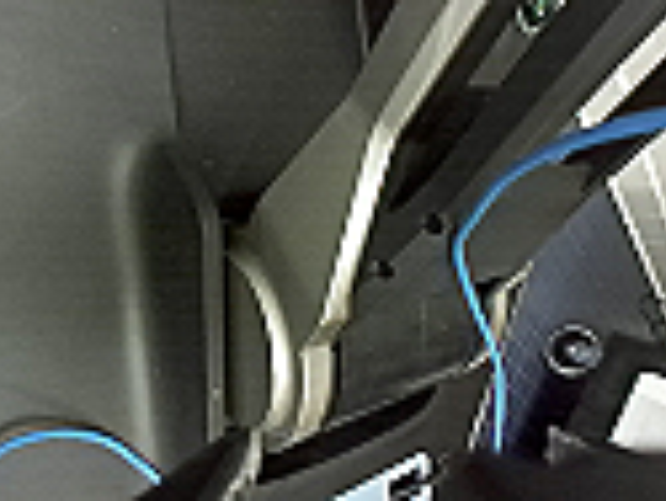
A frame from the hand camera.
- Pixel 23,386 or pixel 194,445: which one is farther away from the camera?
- Looks like pixel 194,445.
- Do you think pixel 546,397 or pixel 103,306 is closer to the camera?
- Pretty sure it's pixel 103,306.
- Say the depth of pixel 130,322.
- Around 26.2 cm.
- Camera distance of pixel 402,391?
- Around 28.3 cm.
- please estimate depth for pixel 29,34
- Looks like 23.0 cm.
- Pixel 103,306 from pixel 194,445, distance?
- The distance is about 9.6 cm.
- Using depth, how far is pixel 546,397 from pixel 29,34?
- Somewhere around 145.1 cm.
